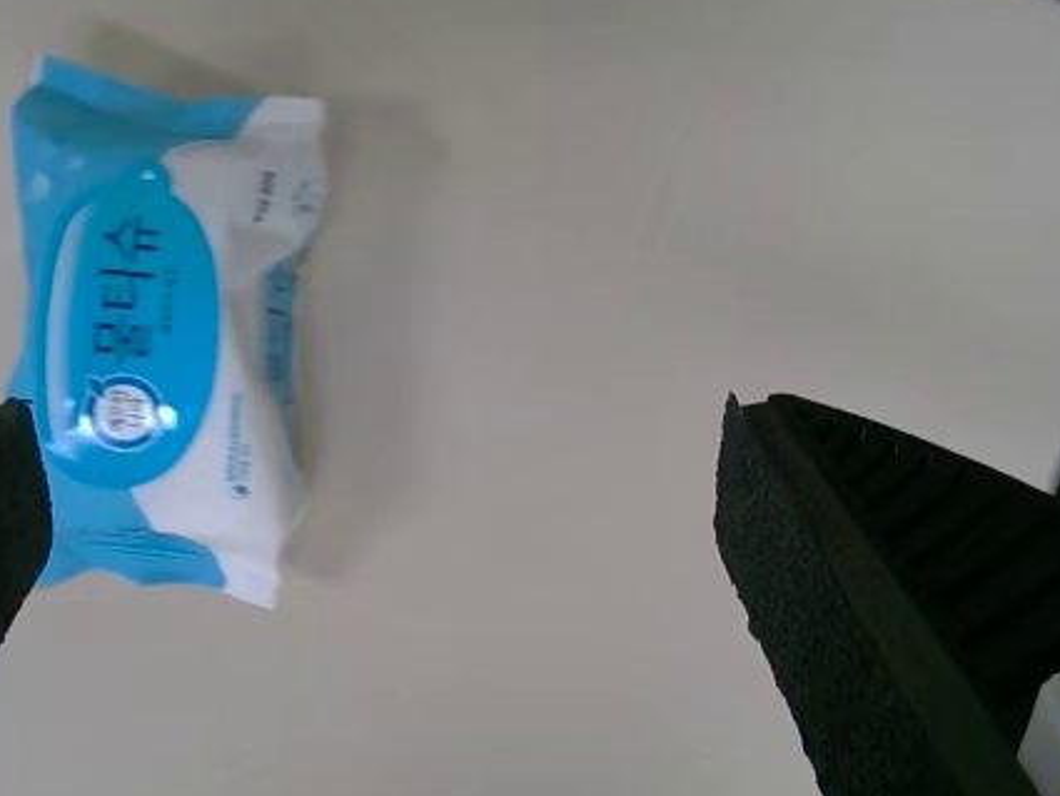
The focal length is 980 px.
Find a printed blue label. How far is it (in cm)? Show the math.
Position in the image: (128, 328)
Endpoints: (125, 175), (125, 487)
Size in pixels = 487 - 175 = 312 px
Actual size ≈ 8.0 cm
Distance = focal length × actual size / size in pixels = 980 × 8.0 / 312 = 25.1 cm
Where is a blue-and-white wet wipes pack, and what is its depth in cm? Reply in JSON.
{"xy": [165, 208], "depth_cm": 25.1}
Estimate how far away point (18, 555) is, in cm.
10.9
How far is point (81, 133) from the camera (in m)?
0.260
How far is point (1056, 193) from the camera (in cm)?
32.9
